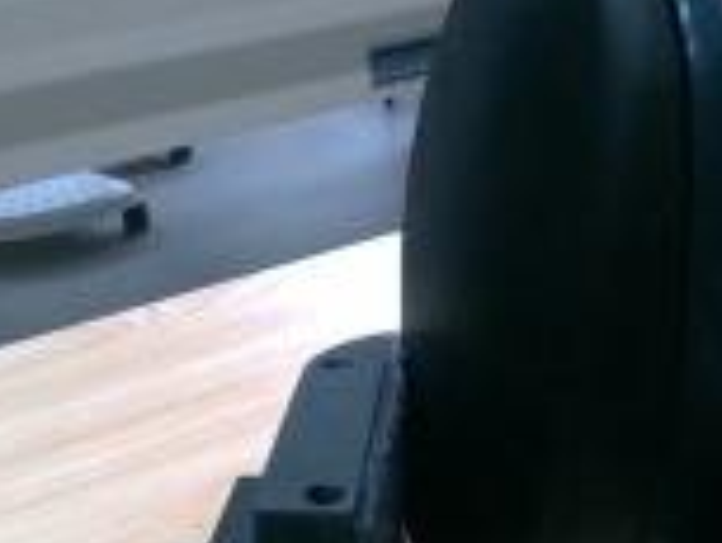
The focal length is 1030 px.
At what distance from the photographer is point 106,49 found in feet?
4.82

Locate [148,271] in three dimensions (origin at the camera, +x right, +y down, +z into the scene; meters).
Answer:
(-0.374, 0.004, 1.872)

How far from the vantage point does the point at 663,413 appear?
7.6 centimetres

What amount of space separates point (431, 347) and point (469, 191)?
1.8 cm

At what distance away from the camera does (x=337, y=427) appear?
0.09m

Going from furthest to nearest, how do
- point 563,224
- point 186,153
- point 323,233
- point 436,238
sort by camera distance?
1. point 186,153
2. point 323,233
3. point 436,238
4. point 563,224

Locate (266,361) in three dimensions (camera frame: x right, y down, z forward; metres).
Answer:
(-0.045, 0.044, 0.501)

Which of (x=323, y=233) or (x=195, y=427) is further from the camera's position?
(x=323, y=233)

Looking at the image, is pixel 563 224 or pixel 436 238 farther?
pixel 436 238

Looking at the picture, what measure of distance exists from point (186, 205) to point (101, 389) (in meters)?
1.63

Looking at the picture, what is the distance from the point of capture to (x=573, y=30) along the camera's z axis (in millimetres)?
80

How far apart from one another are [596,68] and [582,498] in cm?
3.3

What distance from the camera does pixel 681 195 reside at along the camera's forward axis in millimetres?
74

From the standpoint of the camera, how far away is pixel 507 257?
0.09 m

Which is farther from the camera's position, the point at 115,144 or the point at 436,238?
the point at 115,144

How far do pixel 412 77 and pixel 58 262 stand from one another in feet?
2.47

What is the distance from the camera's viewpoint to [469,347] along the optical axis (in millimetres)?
91

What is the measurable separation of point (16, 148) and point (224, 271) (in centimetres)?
46.9

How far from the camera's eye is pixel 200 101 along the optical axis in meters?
1.57

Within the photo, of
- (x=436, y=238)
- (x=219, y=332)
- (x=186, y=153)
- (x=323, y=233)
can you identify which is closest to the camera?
(x=436, y=238)

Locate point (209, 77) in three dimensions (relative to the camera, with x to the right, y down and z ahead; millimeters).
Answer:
(-217, -280, 1557)

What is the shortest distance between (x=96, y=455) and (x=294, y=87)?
121.6 cm

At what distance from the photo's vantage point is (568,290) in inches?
3.07
